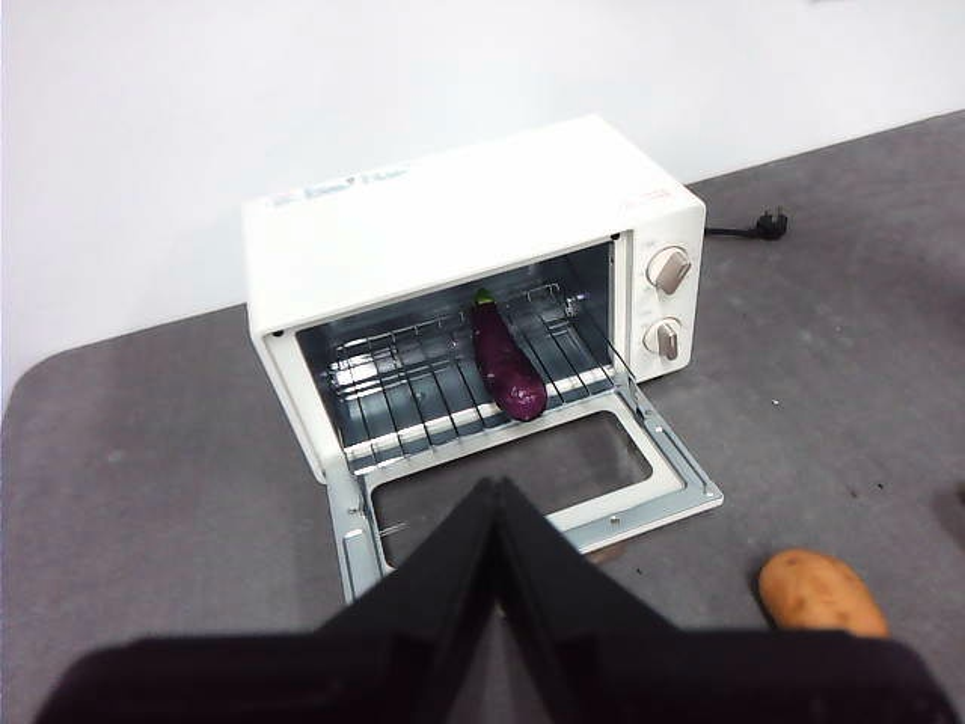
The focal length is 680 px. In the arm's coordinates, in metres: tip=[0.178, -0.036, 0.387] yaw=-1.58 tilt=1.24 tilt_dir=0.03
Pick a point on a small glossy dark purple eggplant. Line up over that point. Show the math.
Small glossy dark purple eggplant: at (508, 364)
Going straight down, the gripper lands: below the picture
Offset right in the picture ≈ -0.017 m
Offset up in the picture ≈ 0.352 m
Picture right, in the arm's axes = (cos(yaw), sin(yaw)) = (cos(-1.58), sin(-1.58)) = (-0.009, -1.000)
Picture up, in the arm's axes = (-sin(yaw), cos(yaw)) = (1.000, -0.009)
Move = offset right · picture right + offset up · picture up = -0.017 · (-0.009, -1.000) + 0.352 · (1.000, -0.009) = (0.352, 0.014) m
Target = tip + move = (0.178, -0.036) + (0.352, 0.014) = (0.530, -0.022) m
Length of the move = √(0.352² + 0.014²) = 0.352 m
Already lined up (within 0.02 m)? 0.352 ≥ 0.02, so no
